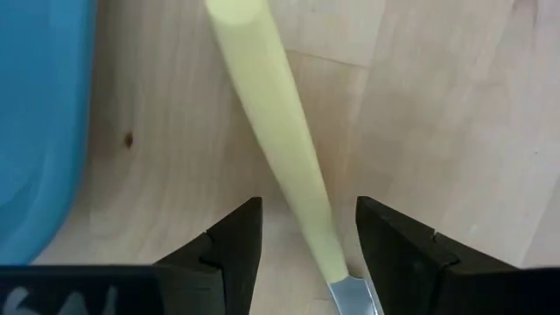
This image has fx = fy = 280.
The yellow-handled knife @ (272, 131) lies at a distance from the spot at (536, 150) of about 11 cm.
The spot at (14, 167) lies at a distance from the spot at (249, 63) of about 9 cm.
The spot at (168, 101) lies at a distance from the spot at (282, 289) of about 9 cm.
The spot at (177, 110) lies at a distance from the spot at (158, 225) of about 5 cm.
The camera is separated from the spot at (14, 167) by 10 cm.
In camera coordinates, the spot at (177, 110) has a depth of 10 cm.
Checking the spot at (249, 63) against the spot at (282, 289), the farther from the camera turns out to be the spot at (282, 289).
